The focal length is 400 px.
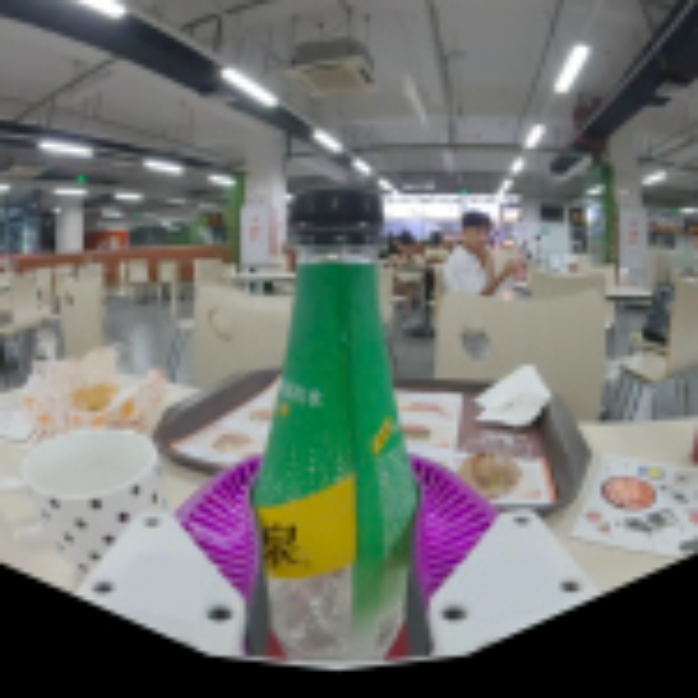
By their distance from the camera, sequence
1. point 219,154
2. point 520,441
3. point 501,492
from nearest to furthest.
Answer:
point 501,492
point 520,441
point 219,154

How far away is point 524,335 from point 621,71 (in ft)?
17.286

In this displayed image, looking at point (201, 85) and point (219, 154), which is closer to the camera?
point (201, 85)

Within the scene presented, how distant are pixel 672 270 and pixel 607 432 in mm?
6732

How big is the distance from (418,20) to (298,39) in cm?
147.5

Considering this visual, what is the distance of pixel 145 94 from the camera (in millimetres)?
4496

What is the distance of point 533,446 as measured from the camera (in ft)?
1.229

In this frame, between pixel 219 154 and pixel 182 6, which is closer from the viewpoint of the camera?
pixel 182 6

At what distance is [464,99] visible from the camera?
503.7 cm

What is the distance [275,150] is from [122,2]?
17.713ft

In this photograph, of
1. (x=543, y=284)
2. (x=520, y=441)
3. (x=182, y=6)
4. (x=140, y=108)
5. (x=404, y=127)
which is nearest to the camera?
(x=520, y=441)

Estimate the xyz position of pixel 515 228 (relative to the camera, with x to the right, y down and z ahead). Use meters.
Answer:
(3.070, -2.130, 6.725)

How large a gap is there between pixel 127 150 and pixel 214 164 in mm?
1954

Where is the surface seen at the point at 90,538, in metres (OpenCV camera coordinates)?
(-0.138, 0.108, 0.166)

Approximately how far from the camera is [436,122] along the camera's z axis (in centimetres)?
601.6

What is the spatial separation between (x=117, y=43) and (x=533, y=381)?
411.4cm

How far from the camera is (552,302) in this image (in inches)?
26.59

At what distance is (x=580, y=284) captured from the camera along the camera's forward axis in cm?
137.9

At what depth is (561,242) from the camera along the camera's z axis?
6.526 meters

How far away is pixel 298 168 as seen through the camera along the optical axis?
25.165 ft

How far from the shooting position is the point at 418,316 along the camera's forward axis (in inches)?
188.83

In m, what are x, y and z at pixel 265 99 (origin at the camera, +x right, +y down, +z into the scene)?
(-0.955, -2.833, 3.919)

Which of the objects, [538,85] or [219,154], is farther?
[219,154]
